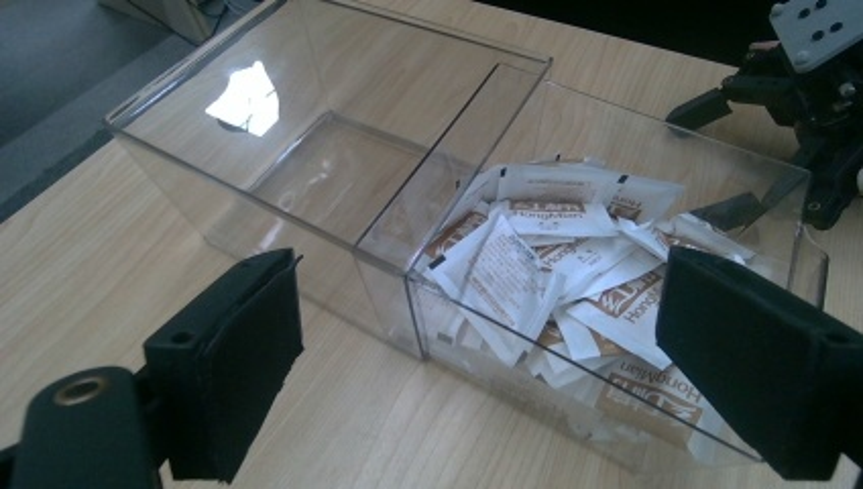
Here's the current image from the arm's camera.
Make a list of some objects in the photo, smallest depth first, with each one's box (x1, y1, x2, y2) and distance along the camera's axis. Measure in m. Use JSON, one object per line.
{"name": "clear acrylic box", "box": [411, 82, 826, 475], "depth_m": 0.184}
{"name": "white paper packet", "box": [596, 357, 725, 463], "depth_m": 0.195}
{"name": "white paper packet", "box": [525, 348, 615, 389], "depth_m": 0.198}
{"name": "white paper packet", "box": [554, 308, 629, 363], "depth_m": 0.203}
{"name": "white paper packet", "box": [566, 269, 672, 369], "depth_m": 0.210}
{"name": "white paper packet", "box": [535, 320, 572, 373], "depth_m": 0.214}
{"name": "white paper packet", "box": [458, 320, 482, 350], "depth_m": 0.217}
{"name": "white paper packet", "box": [617, 218, 672, 263], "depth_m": 0.219}
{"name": "white paper packet", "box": [429, 212, 564, 367], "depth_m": 0.222}
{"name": "white paper packet", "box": [562, 249, 661, 304], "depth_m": 0.226}
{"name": "white paper packet", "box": [417, 291, 466, 346], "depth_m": 0.227}
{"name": "white paper packet", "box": [535, 238, 635, 300], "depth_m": 0.227}
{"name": "white paper packet", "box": [519, 234, 576, 249], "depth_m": 0.234}
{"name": "white paper packet", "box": [501, 200, 619, 236], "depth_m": 0.247}
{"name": "white paper packet", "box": [497, 165, 617, 204], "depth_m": 0.252}
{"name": "white paper packet", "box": [607, 173, 684, 224], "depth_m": 0.254}
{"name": "white paper packet", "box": [425, 202, 491, 261], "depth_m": 0.260}
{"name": "white paper packet", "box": [442, 165, 505, 228], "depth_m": 0.265}
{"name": "clear acrylic box", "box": [106, 0, 550, 357], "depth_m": 0.370}

